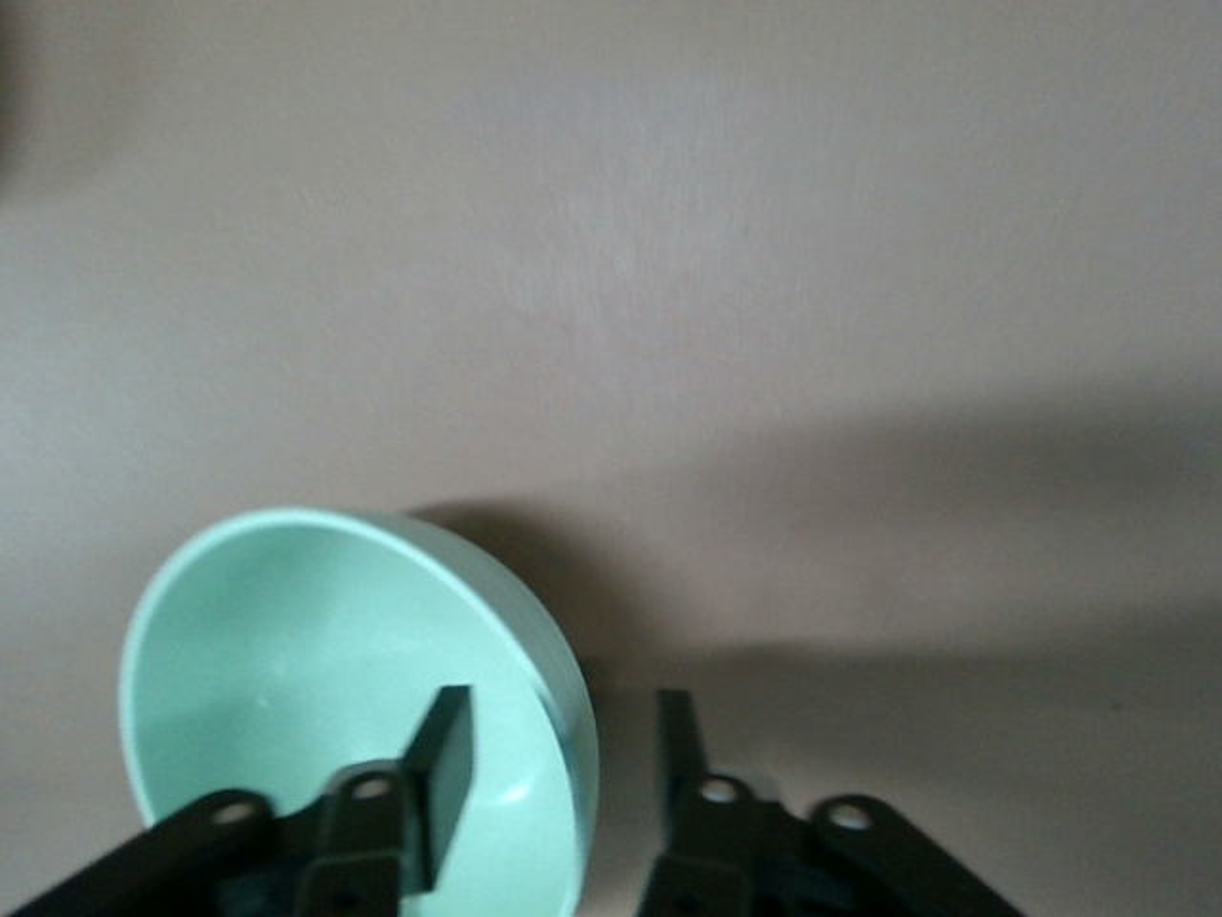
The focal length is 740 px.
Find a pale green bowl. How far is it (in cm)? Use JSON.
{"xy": [294, 640], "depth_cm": 21.6}
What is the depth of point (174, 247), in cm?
24.4
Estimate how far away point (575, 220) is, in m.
0.201
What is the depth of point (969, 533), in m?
0.181
